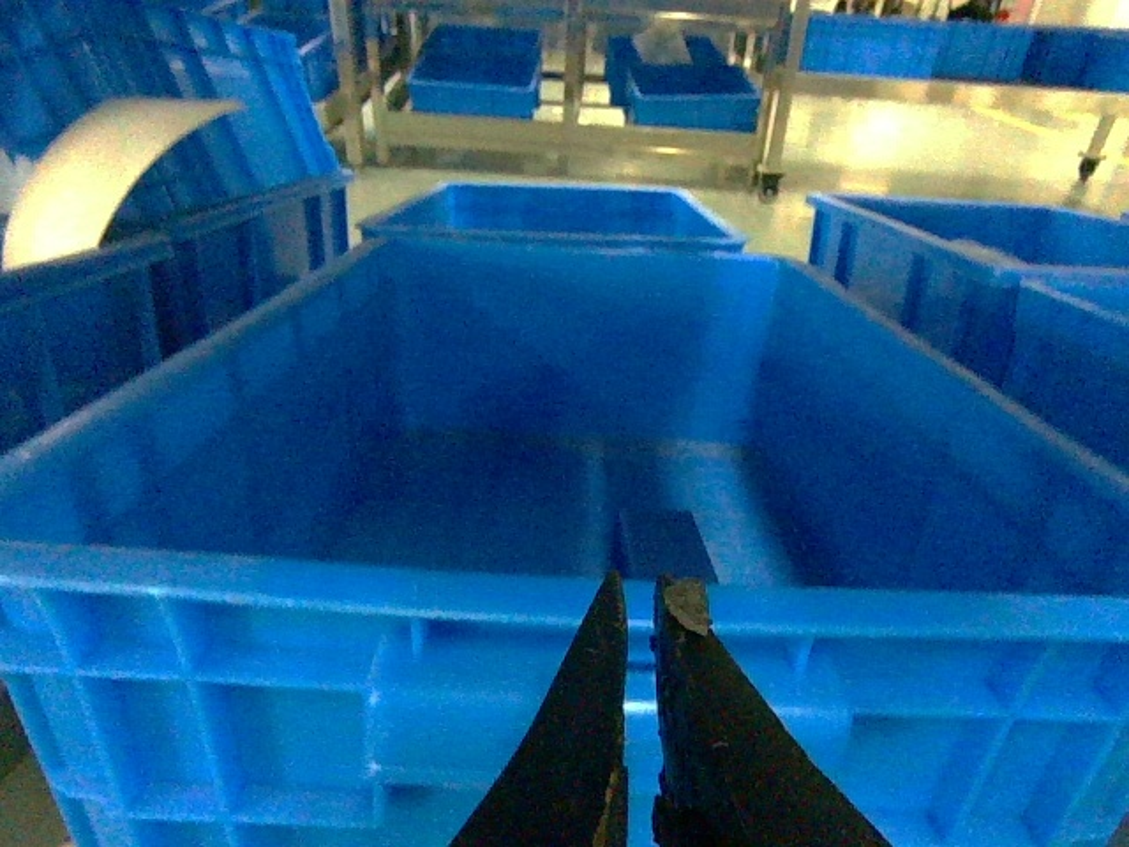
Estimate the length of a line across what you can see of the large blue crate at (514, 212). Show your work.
Real span ≈ 32.0 cm
Endpoints: (396, 208), (724, 221)
Apparent span = √((724 - 396)² + (221 - 208)²) = 328 px
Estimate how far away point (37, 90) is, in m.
0.512
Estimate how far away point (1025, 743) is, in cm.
17.3
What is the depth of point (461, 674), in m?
0.151
